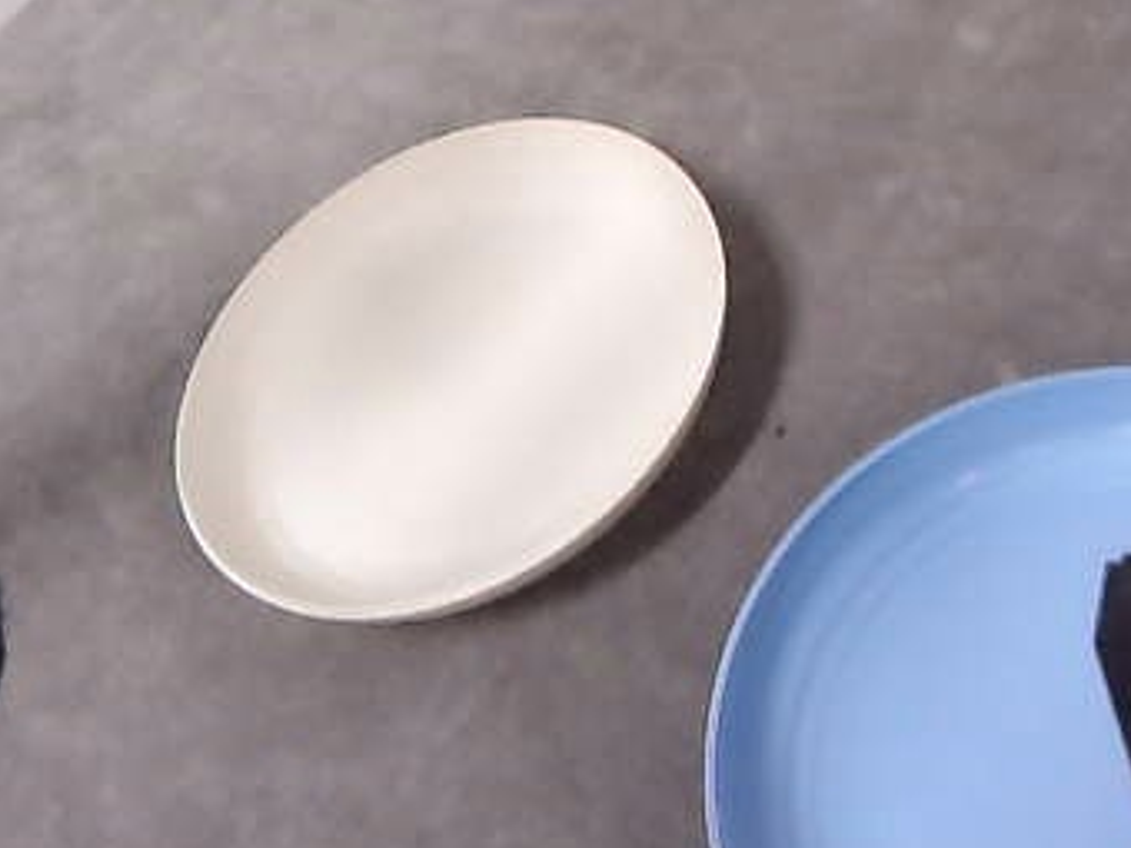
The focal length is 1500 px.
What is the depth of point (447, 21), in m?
0.65
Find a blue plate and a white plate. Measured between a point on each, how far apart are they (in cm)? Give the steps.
Blue plate: pixel (959, 719), depth ≈ 36.7 cm
White plate: pixel (460, 364), depth ≈ 50.7 cm
Difference across the image ≈ 15.0 cm
Depth difference = 50.7 - 36.7 = 14.0 cm
Total distance = sqrt(difference across the image^2 + depth difference^2) = sqrt(15.0^2 + 14.0^2) = 20.5 cm
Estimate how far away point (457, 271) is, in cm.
53.6
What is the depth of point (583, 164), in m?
0.53
